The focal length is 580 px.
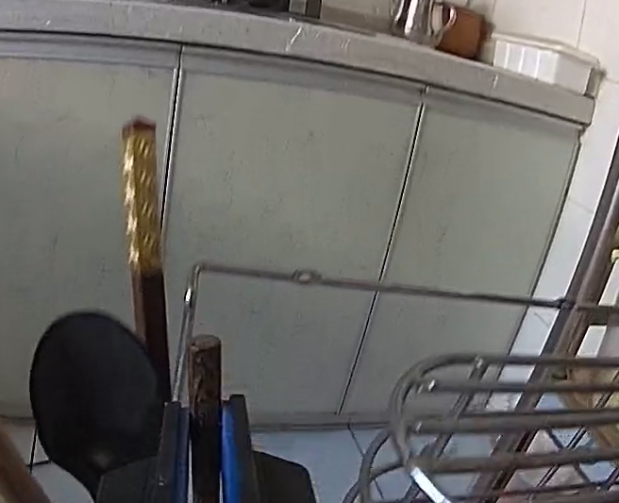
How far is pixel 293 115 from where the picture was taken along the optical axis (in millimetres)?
876

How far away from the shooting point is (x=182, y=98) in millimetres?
815

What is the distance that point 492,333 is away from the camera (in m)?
1.199

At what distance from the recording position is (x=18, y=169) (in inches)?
30.71

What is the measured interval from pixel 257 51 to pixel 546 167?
604 millimetres

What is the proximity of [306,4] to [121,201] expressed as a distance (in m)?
0.519

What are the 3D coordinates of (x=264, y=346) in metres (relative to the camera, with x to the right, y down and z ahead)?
(-0.079, 0.172, 1.042)

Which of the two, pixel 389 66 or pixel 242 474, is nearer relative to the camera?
pixel 242 474

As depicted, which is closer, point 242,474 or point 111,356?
point 242,474

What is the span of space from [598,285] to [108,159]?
67.5cm

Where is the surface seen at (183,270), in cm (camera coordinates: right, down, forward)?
(-20.4, 3.0, 93.0)

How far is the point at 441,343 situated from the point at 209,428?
1.105m

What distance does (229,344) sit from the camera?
102.0 cm

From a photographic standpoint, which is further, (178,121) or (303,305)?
(303,305)

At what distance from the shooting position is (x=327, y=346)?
3.561 feet

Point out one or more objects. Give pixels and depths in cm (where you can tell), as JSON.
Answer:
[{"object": "black spoon", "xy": [94, 400], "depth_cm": 12.1}, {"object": "gold-topped chopstick", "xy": [142, 221], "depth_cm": 13.3}, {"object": "wire dish rack", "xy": [561, 456]}]

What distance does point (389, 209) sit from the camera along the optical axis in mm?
994

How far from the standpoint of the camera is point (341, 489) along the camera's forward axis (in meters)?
1.072
